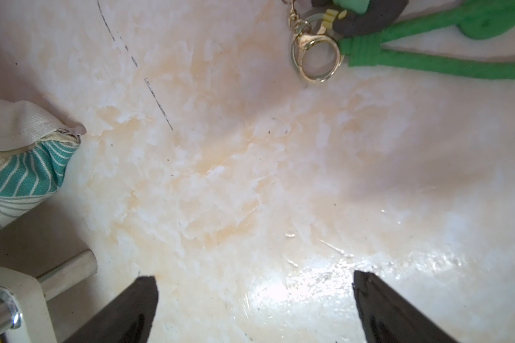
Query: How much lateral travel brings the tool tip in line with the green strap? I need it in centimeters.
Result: 5 to the right
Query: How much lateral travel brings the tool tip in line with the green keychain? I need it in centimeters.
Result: 10 to the right
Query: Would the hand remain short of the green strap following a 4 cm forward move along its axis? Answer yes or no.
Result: yes
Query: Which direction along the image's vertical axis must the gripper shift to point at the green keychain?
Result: up
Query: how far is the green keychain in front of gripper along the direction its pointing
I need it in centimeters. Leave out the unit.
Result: 5
